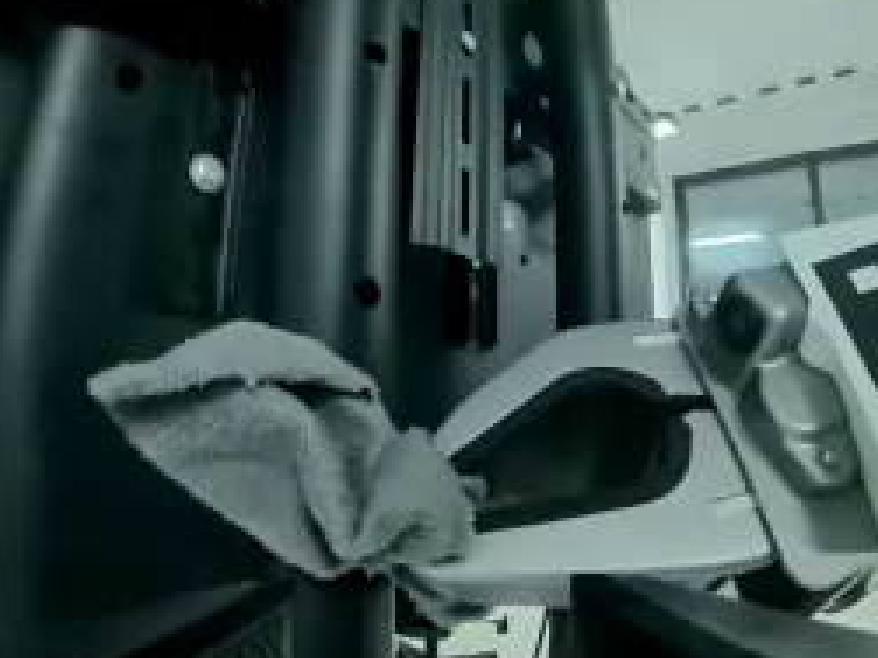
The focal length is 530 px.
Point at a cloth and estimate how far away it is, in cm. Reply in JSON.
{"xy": [281, 435], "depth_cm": 11.8}
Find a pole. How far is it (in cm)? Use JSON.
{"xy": [341, 78], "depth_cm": 17.8}
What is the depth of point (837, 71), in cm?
255.8
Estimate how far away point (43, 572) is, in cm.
17.4
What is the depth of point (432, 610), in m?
0.155
